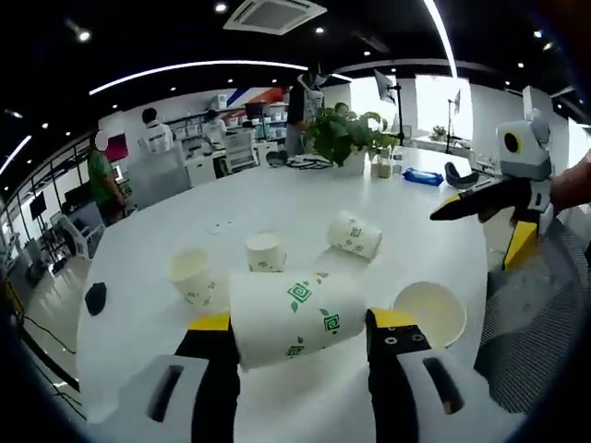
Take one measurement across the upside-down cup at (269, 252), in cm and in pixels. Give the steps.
Actual span ≈ 5.0 cm
Opposite edges: (247, 252), (283, 252)
Span in the image = 283 - 247 = 36 px
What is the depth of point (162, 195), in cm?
117.6
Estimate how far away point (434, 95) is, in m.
3.469
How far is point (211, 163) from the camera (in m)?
2.587
